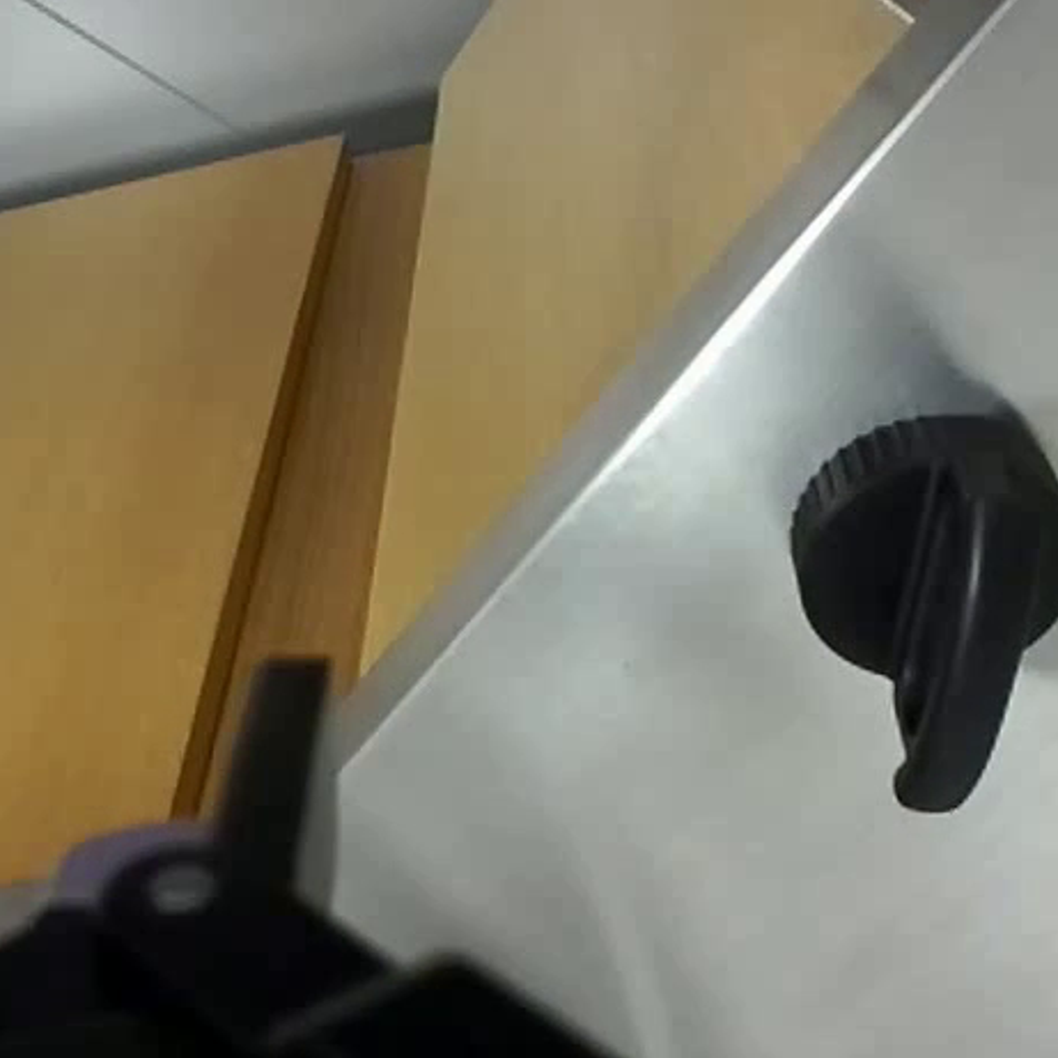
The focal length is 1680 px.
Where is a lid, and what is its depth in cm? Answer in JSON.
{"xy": [937, 588], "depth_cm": 40.0}
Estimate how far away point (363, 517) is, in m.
0.767
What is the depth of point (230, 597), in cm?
71.3
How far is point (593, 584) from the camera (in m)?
0.451
